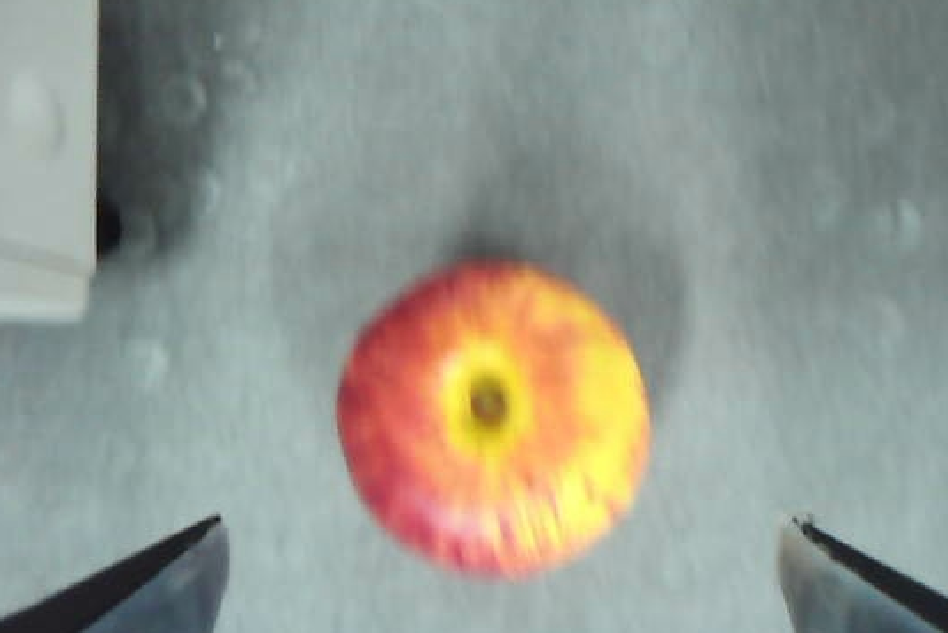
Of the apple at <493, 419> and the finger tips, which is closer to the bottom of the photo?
The finger tips are closer to the bottom edge than the apple at <493, 419>.
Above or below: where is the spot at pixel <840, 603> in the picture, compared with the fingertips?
The spot at pixel <840, 603> appears below the fingertips in the picture.
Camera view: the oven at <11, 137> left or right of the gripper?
Hmm, left.
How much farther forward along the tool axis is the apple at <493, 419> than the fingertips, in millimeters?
About 48 millimeters along the axis.
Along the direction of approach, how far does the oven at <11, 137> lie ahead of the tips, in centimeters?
Close to 7.0 centimeters.
